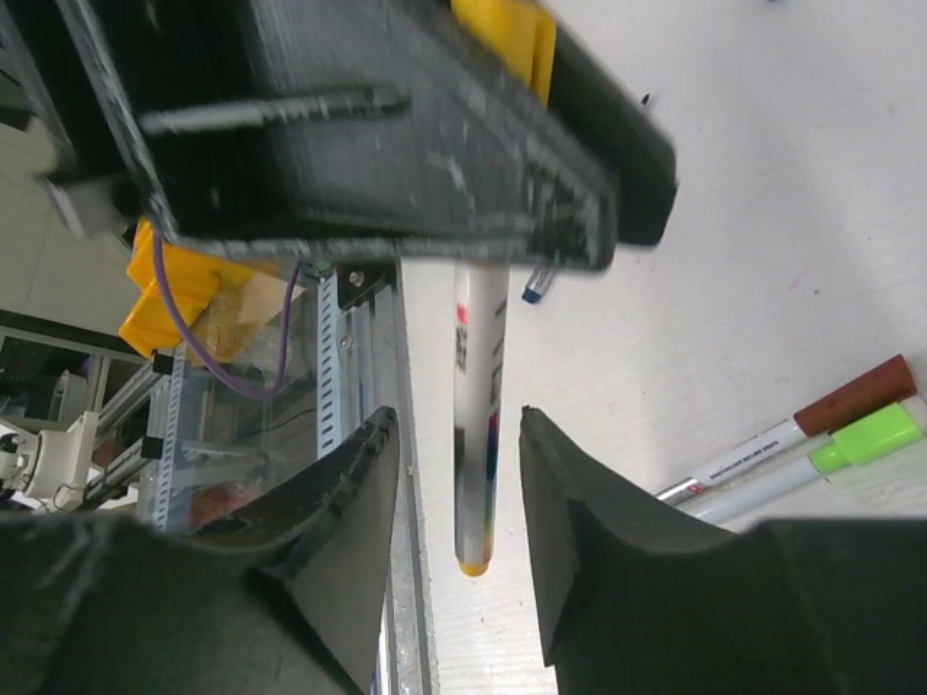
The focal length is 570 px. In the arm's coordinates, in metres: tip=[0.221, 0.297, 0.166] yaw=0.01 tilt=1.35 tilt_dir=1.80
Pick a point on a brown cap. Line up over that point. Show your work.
Brown cap: at (887, 384)
Spot straight below the gripper: (689, 478)
Gap right in the picture ≈ 0.078 m
Gap up in the picture ≈ 0.024 m
Picture right, in the arm's axes = (cos(yaw), sin(yaw)) = (cos(0.01), sin(0.01)) = (1.000, 0.010)
Picture up, in the arm's axes = (-sin(yaw), cos(yaw)) = (-0.010, 1.000)
Move = gap right * picture right + gap up * picture up = 0.078 * (1.000, 0.010) + 0.024 * (-0.010, 1.000) = (0.078, 0.025) m
Target = tip + move = (0.221, 0.297) + (0.078, 0.025) = (0.299, 0.322) m
Length of the move = sqrt(0.078^2 + 0.025^2) = 0.082 m
Lined up to begin with (within 0.02 m)? 0.082 >= 0.02, so no
